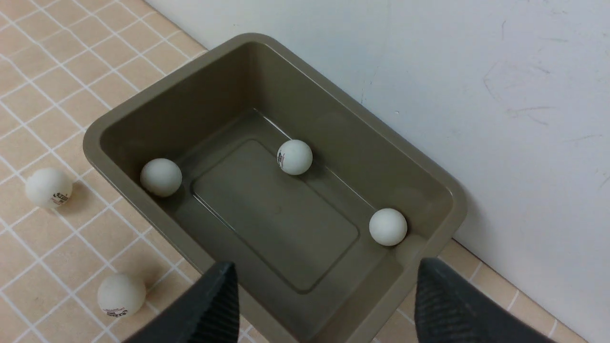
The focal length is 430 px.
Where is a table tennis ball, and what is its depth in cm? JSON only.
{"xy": [388, 222], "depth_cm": 45.1}
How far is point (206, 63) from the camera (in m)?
0.447
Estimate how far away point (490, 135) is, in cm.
37.5
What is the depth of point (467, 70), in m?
0.350
